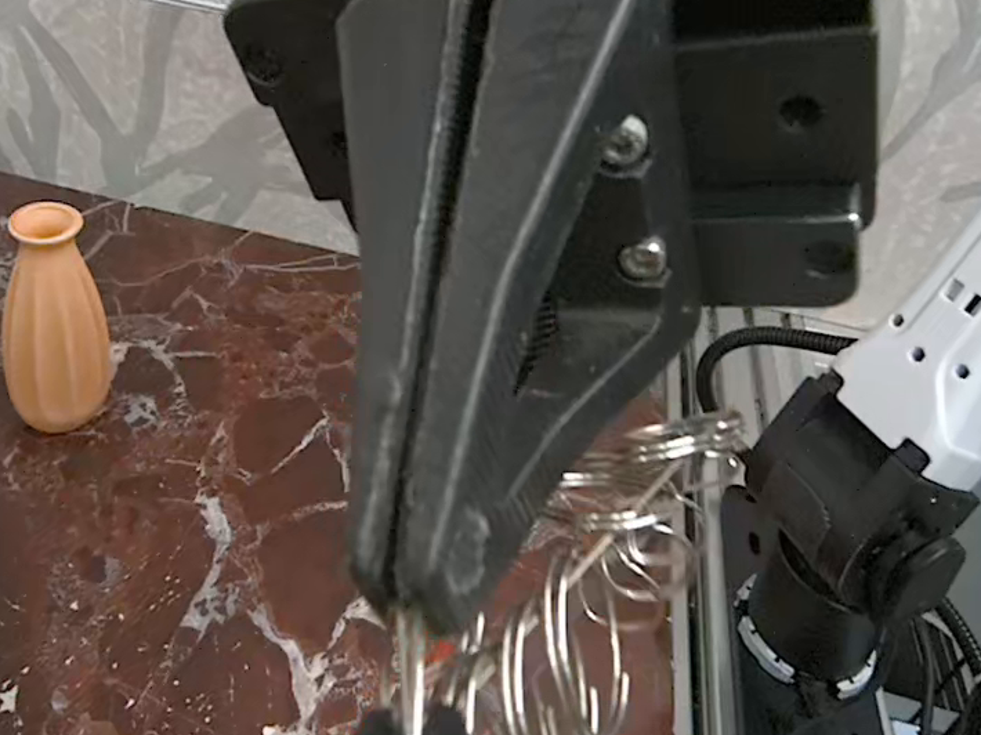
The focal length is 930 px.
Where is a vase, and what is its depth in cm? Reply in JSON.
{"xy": [53, 314], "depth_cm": 52.6}
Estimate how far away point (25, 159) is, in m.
0.86
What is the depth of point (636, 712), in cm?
46.3
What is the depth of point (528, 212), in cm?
11.3
